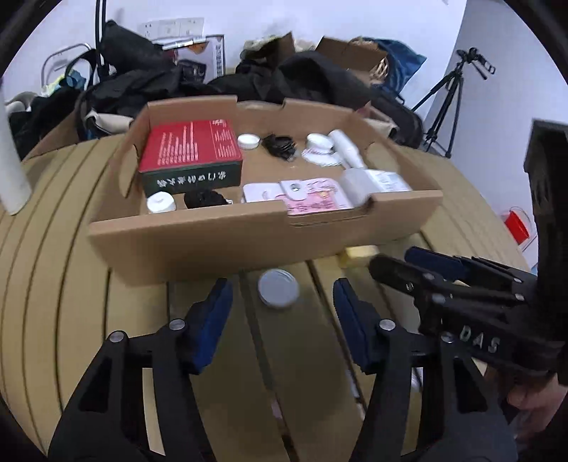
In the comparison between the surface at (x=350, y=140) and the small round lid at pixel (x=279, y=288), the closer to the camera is the small round lid at pixel (x=279, y=288).
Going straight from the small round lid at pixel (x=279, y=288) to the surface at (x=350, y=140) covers 25.8 cm.
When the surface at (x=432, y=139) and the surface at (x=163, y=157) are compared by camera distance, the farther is the surface at (x=432, y=139).
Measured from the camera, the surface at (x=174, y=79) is 29.8 cm away.
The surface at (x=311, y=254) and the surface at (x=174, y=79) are 39.0 cm apart.
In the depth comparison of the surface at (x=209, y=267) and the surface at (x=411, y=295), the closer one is the surface at (x=411, y=295).
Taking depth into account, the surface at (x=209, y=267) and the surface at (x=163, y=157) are 12.0 cm apart.
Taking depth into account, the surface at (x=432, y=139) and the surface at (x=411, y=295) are 113.6 cm apart.
